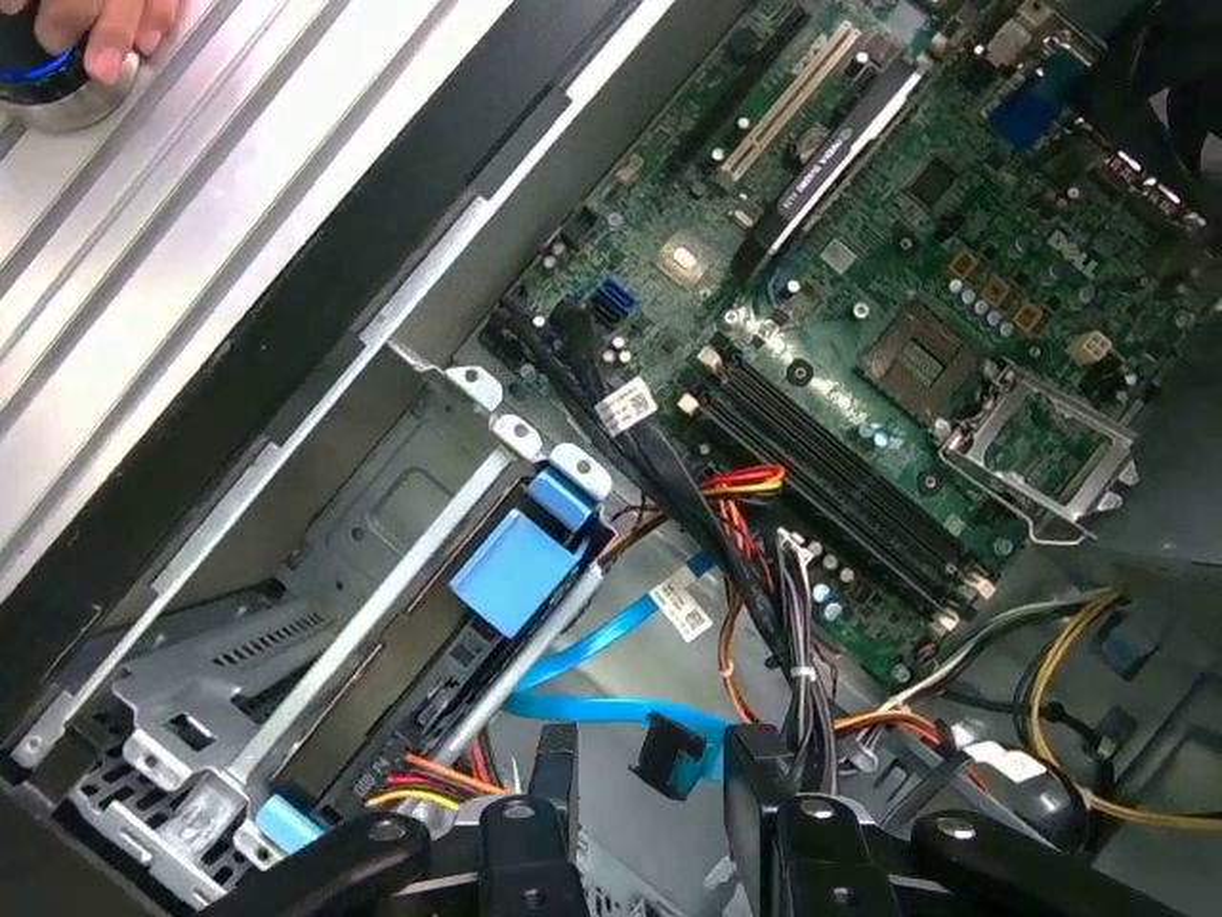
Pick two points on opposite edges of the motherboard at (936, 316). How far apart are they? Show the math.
Physical size ~ 25.6 cm
Opposite edges: (706, 64), (1112, 508)
Size in pixels = sqrt((1112 - 706)**2 + (508 - 64)**2) = 602 px
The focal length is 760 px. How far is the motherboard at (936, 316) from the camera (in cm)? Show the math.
Distance from the camera = focal length * physical size / size in pixels = 760 * 25.6 / 602 = 32.3 cm
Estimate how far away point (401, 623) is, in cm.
19.4
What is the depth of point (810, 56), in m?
0.330
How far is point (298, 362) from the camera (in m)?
0.173
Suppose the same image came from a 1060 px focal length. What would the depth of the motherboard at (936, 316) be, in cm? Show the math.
Distance from the camera = focal length * physical size / size in pixels = 1060 * 25.6 / 602 = 45.1 cm
